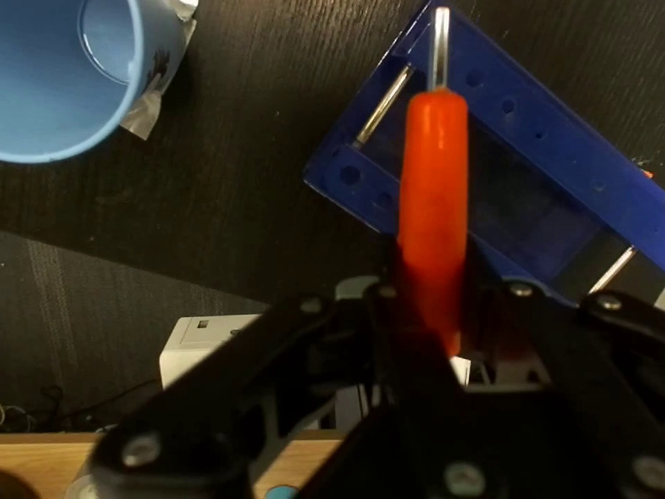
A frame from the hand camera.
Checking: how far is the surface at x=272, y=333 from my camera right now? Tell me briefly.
The depth is 0.112 meters.
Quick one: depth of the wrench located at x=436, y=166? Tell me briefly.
I'd estimate 0.151 meters.
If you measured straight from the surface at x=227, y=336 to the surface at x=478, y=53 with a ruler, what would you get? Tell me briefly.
approx 1.257 meters
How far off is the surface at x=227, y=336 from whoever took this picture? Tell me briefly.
The camera is 1.391 meters from the surface at x=227, y=336.
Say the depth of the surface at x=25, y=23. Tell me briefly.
Approximately 0.246 meters.
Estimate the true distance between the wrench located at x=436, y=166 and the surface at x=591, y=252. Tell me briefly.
I'd say 0.252 meters.
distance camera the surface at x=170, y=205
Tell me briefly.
Looks like 0.334 meters.
